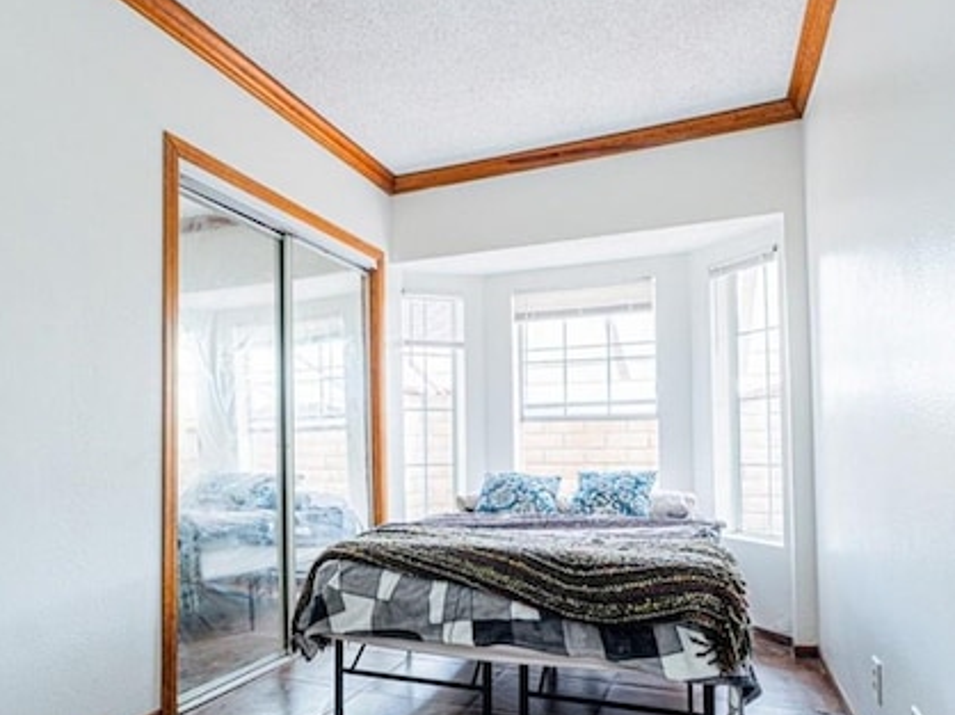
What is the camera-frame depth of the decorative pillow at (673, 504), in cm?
391.6
